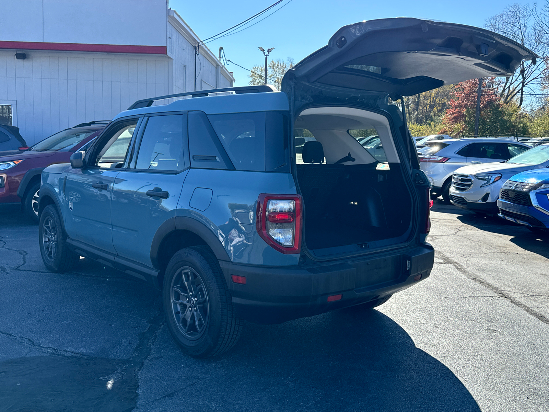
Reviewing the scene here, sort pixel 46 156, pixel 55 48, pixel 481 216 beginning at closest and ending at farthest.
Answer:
pixel 46 156
pixel 481 216
pixel 55 48

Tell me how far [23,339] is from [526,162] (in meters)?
9.29

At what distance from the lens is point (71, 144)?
29.2ft

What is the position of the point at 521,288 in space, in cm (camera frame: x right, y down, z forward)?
(282, 95, 545)

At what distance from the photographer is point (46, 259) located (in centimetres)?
568

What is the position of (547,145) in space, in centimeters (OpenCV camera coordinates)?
(558, -123, 973)

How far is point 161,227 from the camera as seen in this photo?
371cm

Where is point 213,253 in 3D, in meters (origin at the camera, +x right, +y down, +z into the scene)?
(-0.43, 0.34, 3.40)

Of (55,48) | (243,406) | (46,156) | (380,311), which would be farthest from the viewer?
(55,48)

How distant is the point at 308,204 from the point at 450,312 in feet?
5.72

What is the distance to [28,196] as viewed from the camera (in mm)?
8281

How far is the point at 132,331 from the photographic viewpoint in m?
3.97

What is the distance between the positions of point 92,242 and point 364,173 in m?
2.76

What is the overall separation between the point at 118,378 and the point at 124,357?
12.4 inches

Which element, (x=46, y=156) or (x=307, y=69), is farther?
(x=46, y=156)

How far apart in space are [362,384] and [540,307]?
2.68m

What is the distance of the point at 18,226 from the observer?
332 inches

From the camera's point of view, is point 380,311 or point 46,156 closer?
point 380,311

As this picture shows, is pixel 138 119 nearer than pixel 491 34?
No

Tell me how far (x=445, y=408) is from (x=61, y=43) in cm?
1470

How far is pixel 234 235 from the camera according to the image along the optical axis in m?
3.14

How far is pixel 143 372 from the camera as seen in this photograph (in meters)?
3.30

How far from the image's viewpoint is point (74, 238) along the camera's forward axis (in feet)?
16.7
